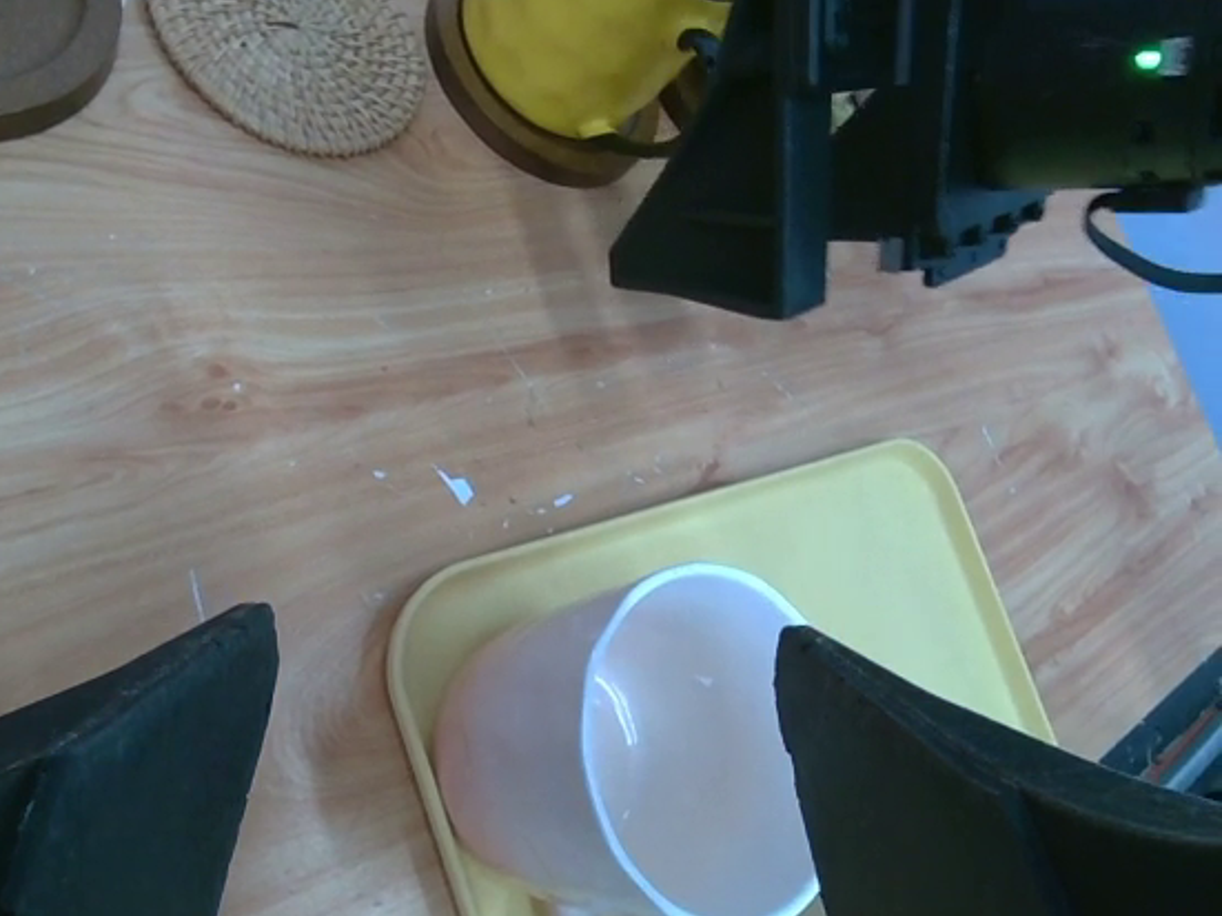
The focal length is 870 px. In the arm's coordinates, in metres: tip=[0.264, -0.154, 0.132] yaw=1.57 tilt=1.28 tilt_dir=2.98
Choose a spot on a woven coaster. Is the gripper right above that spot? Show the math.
Woven coaster: pixel (313, 67)
Where the gripper would land: (318, 716)
Error right in the picture ≈ -0.031 m
Error up in the picture ≈ 0.221 m
Picture right, in the arm's axes = (cos(yaw), sin(yaw)) = (cos(1.57), sin(1.57)) = (0.001, 1.000)
Picture up, in the arm's axes = (-sin(yaw), cos(yaw)) = (-1.000, 0.001)
Move = error right · picture right + error up · picture up = -0.031 · (0.001, 1.000) + 0.221 · (-1.000, 0.001) = (-0.221, -0.031) m
Goal = tip + move = (0.264, -0.154) + (-0.221, -0.031) = (0.043, -0.185) m
Length of the move = √((-0.221)² + (-0.031)²) = 0.223 m
Lined up (within 0.02 m)? 0.223 ≥ 0.02, so no
